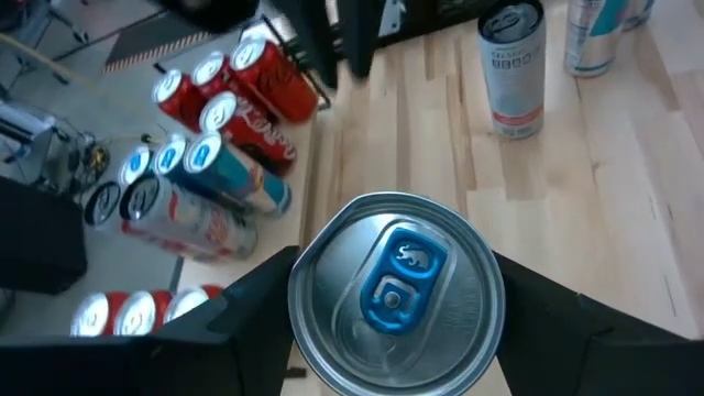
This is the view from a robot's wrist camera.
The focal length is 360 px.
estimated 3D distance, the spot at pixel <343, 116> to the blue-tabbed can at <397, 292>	50 cm
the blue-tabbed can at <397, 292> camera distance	8 cm
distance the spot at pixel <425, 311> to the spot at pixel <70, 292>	267 cm
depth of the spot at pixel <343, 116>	56 cm
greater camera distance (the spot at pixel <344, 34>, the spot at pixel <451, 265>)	the spot at pixel <344, 34>
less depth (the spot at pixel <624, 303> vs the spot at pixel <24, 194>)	the spot at pixel <624, 303>
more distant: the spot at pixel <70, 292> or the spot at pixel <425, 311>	the spot at pixel <70, 292>
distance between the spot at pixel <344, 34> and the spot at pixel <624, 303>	34 cm
